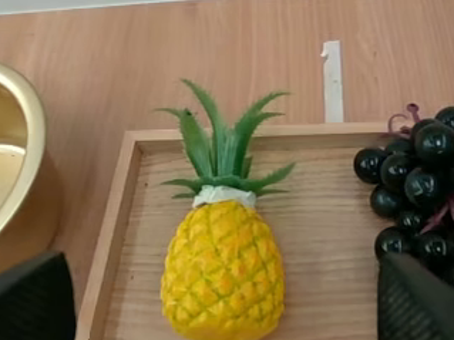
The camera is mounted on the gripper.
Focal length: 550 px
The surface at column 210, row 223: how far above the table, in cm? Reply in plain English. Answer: The surface at column 210, row 223 is 6.5 cm above the table.
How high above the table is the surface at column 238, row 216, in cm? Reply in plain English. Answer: Relative to the table, the height of the surface at column 238, row 216 is 6.2 cm.
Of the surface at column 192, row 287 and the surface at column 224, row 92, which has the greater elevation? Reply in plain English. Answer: Of the surface at column 192, row 287 and the surface at column 224, row 92, the surface at column 192, row 287 is higher.
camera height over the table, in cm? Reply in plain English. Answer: The lens's height over the table is 29.3 cm.
